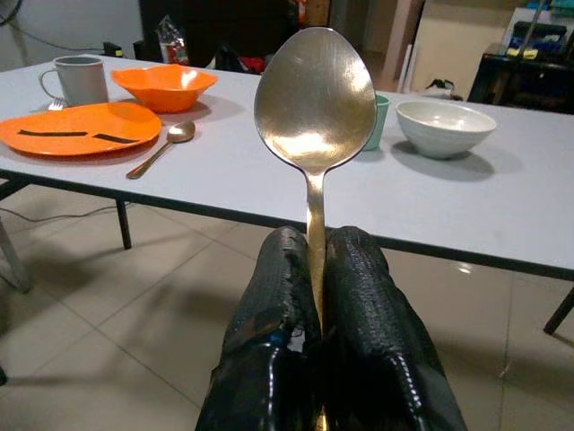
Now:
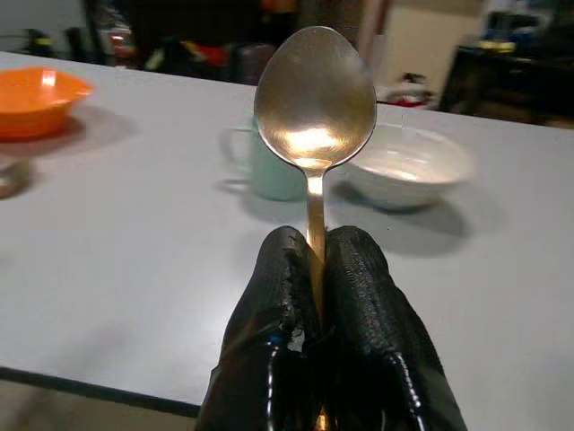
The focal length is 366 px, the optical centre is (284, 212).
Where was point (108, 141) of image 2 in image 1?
[224, 115]
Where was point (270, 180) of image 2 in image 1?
hidden
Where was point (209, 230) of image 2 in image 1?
hidden
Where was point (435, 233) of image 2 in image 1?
[469, 171]
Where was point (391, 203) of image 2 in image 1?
[438, 151]
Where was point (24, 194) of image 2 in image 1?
[188, 141]
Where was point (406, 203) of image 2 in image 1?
[449, 150]
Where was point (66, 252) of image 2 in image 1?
[231, 170]
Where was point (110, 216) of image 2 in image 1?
[248, 155]
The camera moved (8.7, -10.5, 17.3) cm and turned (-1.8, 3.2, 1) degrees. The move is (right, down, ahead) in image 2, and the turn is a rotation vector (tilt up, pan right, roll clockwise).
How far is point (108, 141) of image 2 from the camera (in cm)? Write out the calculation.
Same point in image 1: (224, 115)
Lens distortion: small
With the camera's turn undone = (224, 115) rotated by (1.8, -3.2, -1) degrees = (200, 103)
Shift in x = 200 - 108 = 92 px
Pixels from centre = 200 - 284 = -84 px
Depth = (focal length * move right - pixels from centre * move ahead) / shift = (366 * 8.7 - (-84) * 17.3) / 92 = (3184.2 - (-1453.2)) / 92 = 4637.4 / 92 = 50.4 cm
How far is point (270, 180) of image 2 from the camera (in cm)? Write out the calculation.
Same point in image 1: hidden, so can't triangulate
Depth by eye ≈ 39.3 cm
